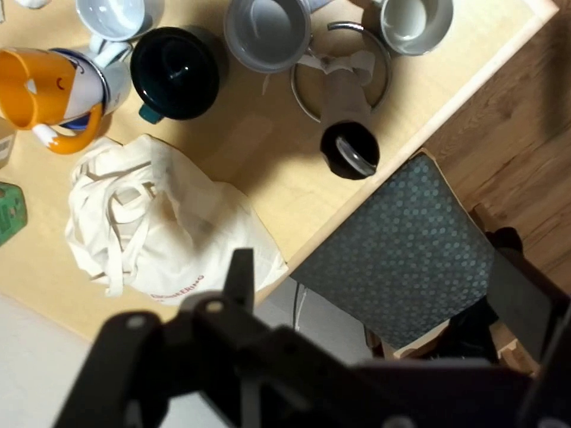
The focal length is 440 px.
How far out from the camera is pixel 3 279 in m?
0.77

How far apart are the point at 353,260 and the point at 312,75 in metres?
0.58

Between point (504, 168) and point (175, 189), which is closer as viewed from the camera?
point (175, 189)

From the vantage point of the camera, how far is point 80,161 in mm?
629

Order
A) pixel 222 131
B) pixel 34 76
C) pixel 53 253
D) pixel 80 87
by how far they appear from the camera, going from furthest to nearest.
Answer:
pixel 53 253 > pixel 222 131 > pixel 80 87 > pixel 34 76

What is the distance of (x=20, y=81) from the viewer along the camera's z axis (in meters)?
0.48

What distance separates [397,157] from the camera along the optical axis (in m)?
0.62

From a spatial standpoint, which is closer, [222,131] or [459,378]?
[459,378]

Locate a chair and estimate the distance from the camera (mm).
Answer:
(404, 256), 1032 mm

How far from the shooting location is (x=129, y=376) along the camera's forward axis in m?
0.09

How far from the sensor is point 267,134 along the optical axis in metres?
0.61

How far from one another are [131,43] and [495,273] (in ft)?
1.69

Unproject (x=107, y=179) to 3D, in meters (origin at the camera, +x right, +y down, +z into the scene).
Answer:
(-0.241, -0.047, 0.592)

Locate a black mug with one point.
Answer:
(174, 74)

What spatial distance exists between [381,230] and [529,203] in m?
0.75

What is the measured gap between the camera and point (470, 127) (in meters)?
1.35

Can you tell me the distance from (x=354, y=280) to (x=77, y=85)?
0.78 metres

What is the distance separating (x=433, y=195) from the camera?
959 millimetres

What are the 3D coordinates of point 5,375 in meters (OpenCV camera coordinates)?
(-0.455, 0.264, 0.712)
